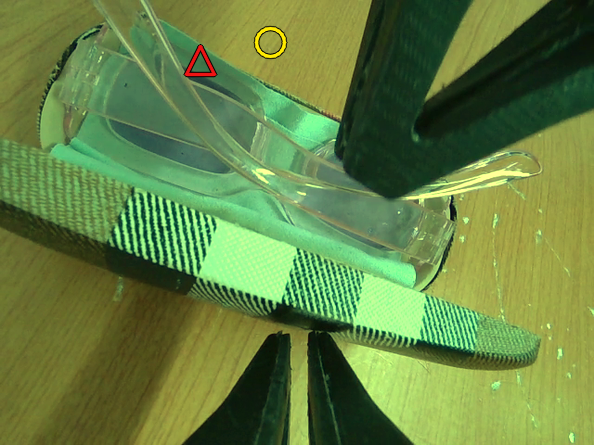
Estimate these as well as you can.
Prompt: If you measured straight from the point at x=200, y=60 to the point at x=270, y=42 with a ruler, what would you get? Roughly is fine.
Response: 7 cm

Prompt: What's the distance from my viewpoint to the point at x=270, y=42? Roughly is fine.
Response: 18 cm

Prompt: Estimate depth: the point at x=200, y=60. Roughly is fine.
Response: 12 cm

